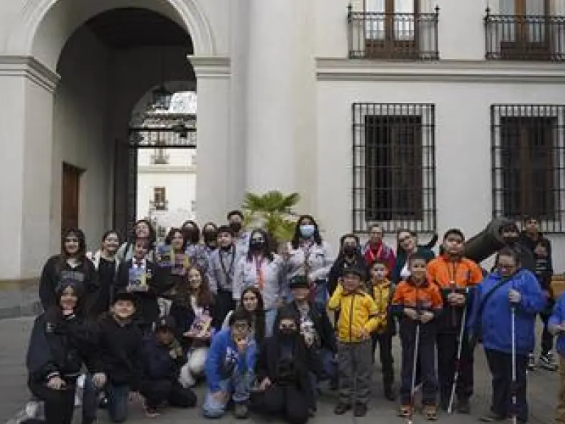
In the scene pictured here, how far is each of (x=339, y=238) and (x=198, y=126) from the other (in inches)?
143

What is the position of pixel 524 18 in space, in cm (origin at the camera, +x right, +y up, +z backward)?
(498, 397, -1579)

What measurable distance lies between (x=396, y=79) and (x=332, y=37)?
5.01 ft

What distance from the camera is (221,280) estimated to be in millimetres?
9219

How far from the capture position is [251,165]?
48.0ft

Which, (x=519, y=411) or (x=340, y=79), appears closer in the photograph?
(x=519, y=411)

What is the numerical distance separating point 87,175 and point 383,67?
9617 mm

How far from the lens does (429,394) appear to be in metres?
7.16

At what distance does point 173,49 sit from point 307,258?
1702 centimetres

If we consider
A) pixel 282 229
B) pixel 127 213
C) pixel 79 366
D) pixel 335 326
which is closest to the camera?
pixel 79 366

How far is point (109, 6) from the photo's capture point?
17492mm

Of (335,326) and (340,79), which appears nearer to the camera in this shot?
(335,326)

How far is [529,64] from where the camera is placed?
15497 mm

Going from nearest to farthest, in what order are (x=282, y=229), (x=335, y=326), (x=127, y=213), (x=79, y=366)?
(x=79, y=366) → (x=335, y=326) → (x=282, y=229) → (x=127, y=213)

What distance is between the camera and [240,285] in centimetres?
867

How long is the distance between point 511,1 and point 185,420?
40.4 ft

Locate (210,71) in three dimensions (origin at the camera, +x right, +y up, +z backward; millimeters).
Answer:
(-1442, 2822, -15732)

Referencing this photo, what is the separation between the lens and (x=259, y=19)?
584 inches

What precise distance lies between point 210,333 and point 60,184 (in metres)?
11.9

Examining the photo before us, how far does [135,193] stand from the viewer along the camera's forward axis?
27.2 meters

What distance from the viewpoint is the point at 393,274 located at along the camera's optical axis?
8.61 m

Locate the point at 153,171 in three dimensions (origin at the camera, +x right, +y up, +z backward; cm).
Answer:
(-1089, 345, -6621)

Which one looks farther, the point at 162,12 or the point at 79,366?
the point at 162,12
